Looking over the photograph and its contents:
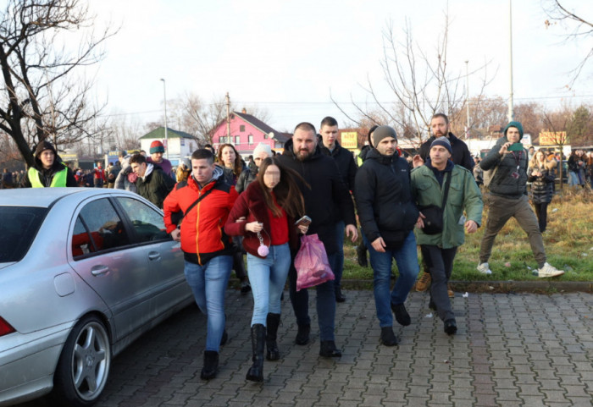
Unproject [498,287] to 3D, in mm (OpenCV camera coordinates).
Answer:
(2570, 1067, 7199)

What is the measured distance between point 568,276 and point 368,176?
12.3ft

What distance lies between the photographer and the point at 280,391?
426cm

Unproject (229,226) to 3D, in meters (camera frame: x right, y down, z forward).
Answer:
(-0.52, 0.18, 4.45)

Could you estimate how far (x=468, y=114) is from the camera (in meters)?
14.4

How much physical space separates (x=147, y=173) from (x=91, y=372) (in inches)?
160

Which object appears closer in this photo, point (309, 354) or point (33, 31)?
point (309, 354)

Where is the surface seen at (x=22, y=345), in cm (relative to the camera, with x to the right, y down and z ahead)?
(-161, 84, 332)

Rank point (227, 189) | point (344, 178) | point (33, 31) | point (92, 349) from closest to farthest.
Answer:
point (92, 349), point (227, 189), point (344, 178), point (33, 31)

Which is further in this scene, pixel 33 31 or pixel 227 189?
pixel 33 31

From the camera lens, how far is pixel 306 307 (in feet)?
17.4

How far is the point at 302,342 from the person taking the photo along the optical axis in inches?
210

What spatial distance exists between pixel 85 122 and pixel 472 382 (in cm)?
1238

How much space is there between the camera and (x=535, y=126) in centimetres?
6538

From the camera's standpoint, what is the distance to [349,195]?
16.9ft

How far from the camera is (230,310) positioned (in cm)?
669

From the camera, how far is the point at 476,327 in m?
5.69

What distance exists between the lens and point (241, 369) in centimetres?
477

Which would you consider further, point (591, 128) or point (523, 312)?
point (591, 128)

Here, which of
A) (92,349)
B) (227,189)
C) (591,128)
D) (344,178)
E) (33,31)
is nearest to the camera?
(92,349)

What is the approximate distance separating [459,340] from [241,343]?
208cm

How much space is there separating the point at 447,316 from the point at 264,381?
1930mm

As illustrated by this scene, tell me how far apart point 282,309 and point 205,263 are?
2.20 m
